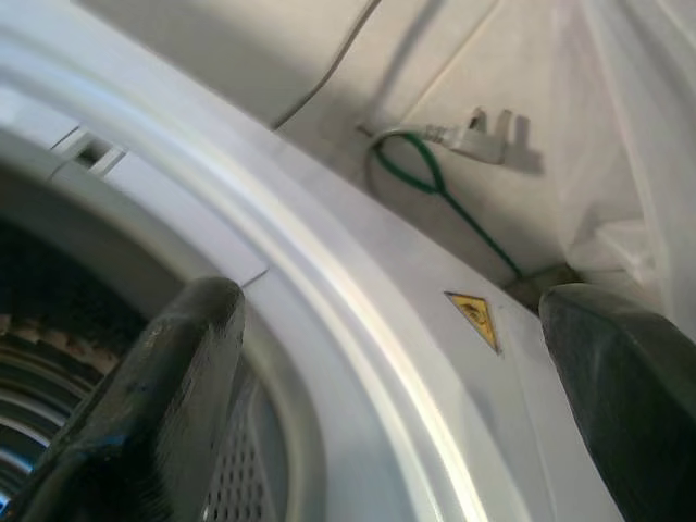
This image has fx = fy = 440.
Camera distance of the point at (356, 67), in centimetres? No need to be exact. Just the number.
33
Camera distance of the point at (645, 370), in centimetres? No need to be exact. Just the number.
6
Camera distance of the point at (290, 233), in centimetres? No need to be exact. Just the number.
25
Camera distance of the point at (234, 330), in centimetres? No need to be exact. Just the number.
9
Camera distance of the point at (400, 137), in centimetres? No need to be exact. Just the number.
37
